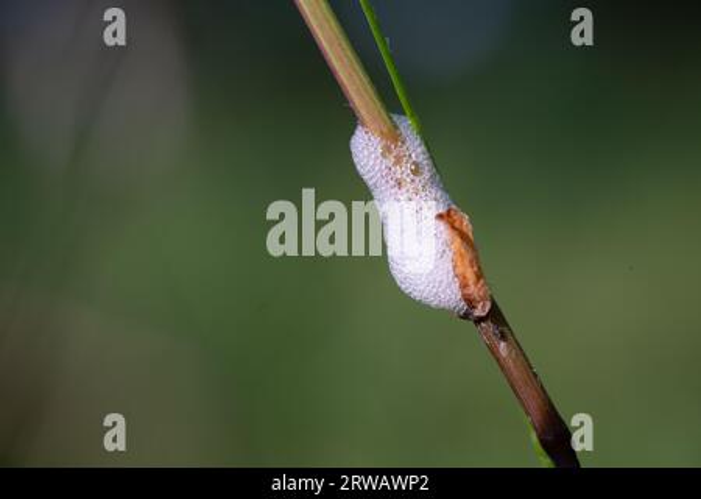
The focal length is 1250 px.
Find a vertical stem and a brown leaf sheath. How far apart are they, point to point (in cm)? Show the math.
Vertical stem: at (527, 389), depth ≈ 8.7 cm
Brown leaf sheath: at (466, 262), depth ≈ 9.6 cm
Gap across the image ≈ 0.9 cm
Depth gap = 9.6 - 8.7 = 0.9 cm
Straight-line distance = √(gap across the image² + depth gap²) = √(0.9² + 0.9²) = 1.3 cm
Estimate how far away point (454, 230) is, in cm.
9.8
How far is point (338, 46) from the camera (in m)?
0.081
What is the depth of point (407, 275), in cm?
14.1
